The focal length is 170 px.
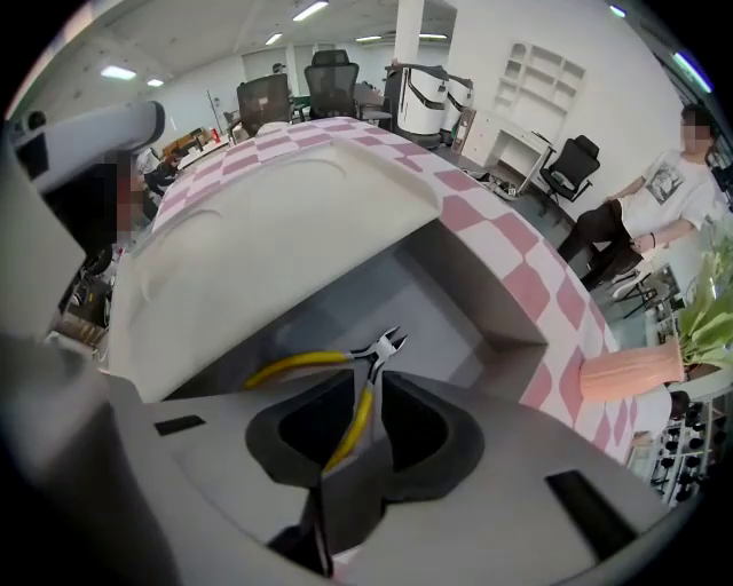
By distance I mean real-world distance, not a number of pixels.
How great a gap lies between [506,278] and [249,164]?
1.735 feet

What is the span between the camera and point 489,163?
1.962 m

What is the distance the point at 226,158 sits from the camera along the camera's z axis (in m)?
0.322

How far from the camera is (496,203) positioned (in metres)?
0.275

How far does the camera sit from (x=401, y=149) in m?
0.342

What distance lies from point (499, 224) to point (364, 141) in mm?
359

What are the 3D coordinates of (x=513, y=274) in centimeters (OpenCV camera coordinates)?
(19.7, -1.9, 19.5)

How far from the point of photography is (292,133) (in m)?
0.377

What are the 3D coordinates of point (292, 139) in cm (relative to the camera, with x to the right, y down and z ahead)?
(-19.8, -39.5, 35.5)

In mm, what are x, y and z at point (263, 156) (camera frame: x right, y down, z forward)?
(-240, -307, 311)

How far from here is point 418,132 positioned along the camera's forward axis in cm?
177.5

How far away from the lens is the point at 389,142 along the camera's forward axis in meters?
0.358

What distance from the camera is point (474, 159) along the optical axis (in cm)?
198.6

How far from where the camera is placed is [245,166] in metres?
0.291
